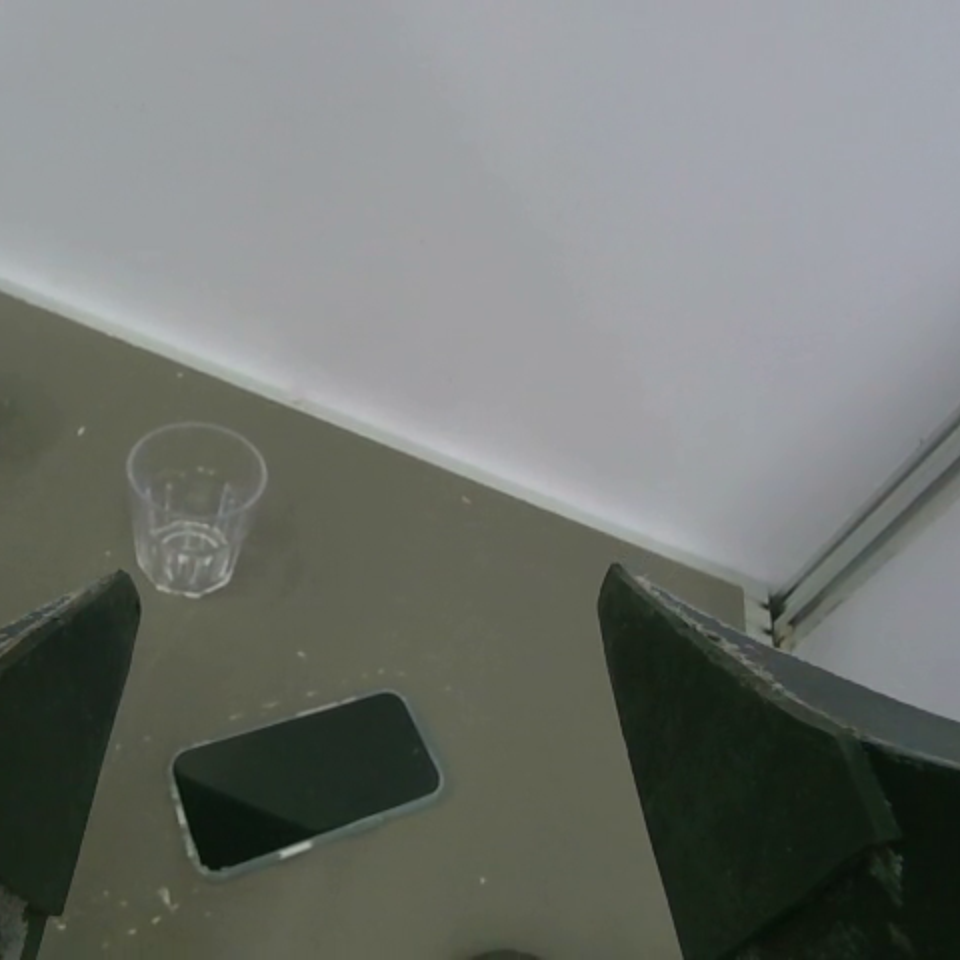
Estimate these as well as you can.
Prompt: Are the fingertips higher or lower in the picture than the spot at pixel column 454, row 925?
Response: Higher

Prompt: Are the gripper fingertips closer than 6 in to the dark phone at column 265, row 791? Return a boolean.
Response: False

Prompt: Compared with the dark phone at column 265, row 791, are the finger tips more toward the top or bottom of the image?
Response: Top

